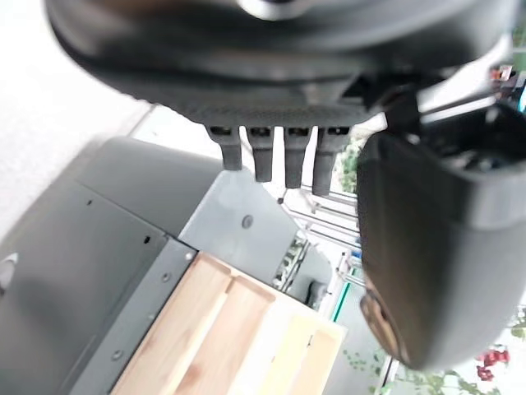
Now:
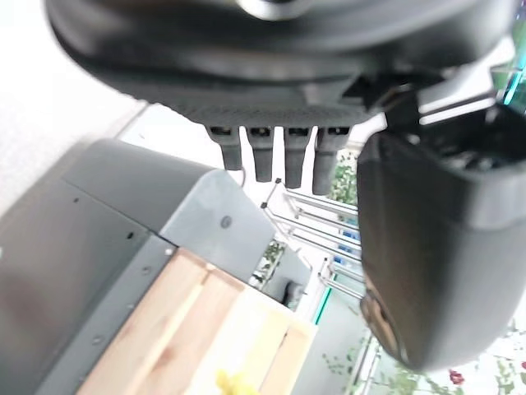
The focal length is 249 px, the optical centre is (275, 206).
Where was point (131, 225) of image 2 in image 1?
[148, 228]
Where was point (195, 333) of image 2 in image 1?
[222, 348]
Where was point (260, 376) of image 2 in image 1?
[286, 381]
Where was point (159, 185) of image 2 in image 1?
[176, 184]
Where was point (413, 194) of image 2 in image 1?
on the gripper
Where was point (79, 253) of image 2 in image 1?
[95, 260]
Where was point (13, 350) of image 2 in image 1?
[30, 364]
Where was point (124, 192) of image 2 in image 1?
[139, 192]
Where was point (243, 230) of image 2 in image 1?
[266, 229]
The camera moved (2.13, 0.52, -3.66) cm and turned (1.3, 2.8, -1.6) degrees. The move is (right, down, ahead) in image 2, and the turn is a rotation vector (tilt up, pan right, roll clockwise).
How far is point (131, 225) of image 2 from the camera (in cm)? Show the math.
Match in image 1: (148, 228)
Lens distortion: small
Without the rotation = (148, 228) rotated by (-1.3, -2.8, 1.6) degrees = (131, 231)
Shift in y = 231 - 225 = 6 px, too small to triangulate
Depth ≈ 35.1 cm
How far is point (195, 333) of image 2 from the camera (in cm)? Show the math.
Match in image 1: (222, 348)
Lens distortion: small
Without the rotation = (222, 348) rotated by (-1.3, -2.8, 1.6) degrees = (204, 356)
Shift in y = 356 - 333 = 23 px
Pixels from centre = 356 - 206 = 150 px
Depth = (focal length × move down - pixels from centre × move ahead) / shift = (249 × 0.52 - 150 × (-3.66)) / 23 = (129.48 - (-549)) / 23 = 678.48 / 23 = 29.5 cm
